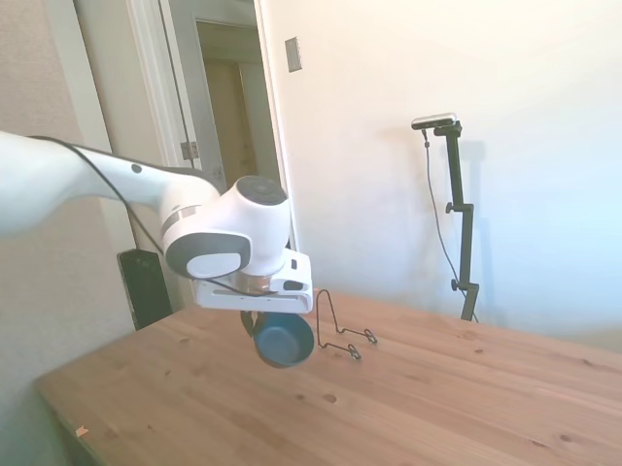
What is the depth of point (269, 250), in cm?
54.6
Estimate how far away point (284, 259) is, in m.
0.595
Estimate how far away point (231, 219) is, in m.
0.500
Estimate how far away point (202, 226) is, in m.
0.492
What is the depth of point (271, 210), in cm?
50.8
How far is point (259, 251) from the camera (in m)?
0.541
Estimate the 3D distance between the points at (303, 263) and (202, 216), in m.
0.200
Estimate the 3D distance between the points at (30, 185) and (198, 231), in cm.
17.9
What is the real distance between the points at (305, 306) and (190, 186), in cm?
27.7
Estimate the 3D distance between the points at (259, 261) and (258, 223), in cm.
7.3
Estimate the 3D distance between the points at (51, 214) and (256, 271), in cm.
26.3
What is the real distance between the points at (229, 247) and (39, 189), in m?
0.211
